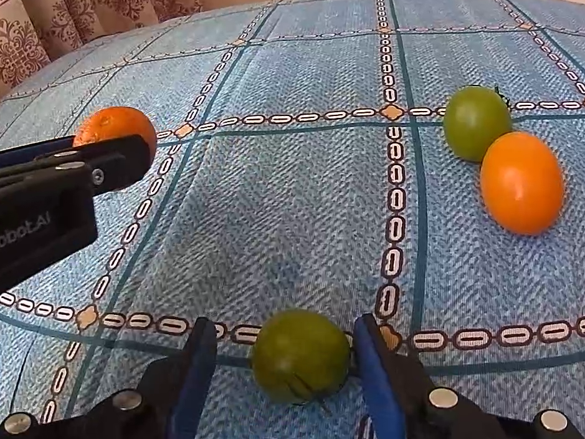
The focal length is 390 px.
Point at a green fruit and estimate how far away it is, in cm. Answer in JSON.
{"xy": [300, 355], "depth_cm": 10.4}
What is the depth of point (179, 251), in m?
0.166
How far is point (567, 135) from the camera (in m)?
0.157
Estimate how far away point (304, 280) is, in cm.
14.5
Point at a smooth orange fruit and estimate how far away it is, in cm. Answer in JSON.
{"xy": [113, 121], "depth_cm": 14.7}
